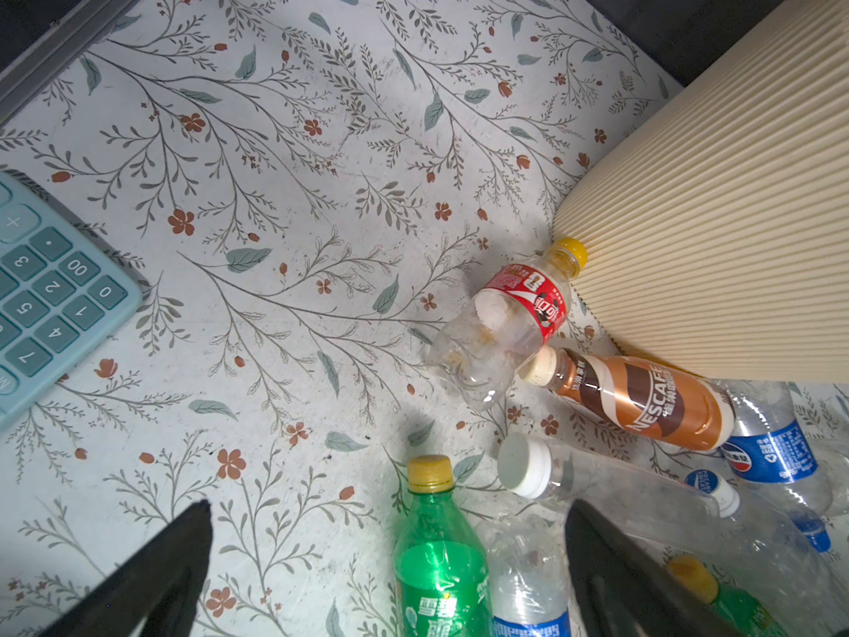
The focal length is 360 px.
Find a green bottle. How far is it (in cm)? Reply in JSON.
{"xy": [441, 569], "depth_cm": 21.3}
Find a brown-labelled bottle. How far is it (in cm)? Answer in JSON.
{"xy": [660, 403], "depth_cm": 27.3}
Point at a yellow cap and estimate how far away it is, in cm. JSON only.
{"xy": [430, 472], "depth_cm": 23.2}
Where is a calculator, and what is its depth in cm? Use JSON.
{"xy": [2, 295], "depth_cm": 20.7}
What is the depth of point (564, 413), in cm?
31.5
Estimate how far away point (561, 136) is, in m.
0.37
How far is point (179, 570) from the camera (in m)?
0.08
